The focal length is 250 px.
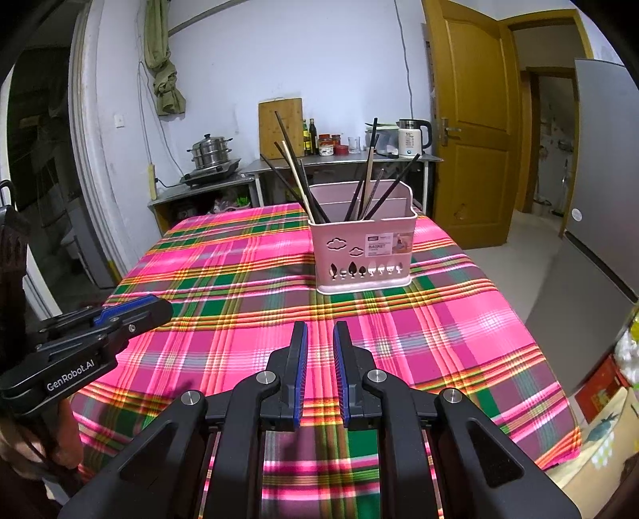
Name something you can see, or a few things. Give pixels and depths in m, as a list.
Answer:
- steamer pot (210, 153): 1.312 m
- wooden cutting board (269, 130): 1.513 m
- steel counter (340, 159): 1.322 m
- kettle (411, 133): 1.172 m
- yellow door (471, 119): 1.168 m

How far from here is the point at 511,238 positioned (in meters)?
1.813

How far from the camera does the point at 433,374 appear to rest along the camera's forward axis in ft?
0.748

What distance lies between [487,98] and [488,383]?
1.825 metres

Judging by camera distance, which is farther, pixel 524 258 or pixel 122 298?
pixel 524 258

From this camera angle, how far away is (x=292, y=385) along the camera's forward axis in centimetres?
7.8

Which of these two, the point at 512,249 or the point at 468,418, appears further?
the point at 512,249

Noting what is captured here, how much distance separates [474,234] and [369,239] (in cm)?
177.3

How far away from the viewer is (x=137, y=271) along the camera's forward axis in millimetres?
486

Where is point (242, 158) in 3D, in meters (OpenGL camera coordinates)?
(-0.567, 0.822, -1.643)

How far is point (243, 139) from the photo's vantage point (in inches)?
61.74

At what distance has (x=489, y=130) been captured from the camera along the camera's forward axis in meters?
1.197

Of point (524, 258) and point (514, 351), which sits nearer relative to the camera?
point (514, 351)

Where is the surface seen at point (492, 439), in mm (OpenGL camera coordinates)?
(50, -49, -44)

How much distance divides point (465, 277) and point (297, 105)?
1597 millimetres

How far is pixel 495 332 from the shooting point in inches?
10.02

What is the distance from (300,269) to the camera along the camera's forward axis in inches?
16.69

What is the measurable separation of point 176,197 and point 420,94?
1.863 metres
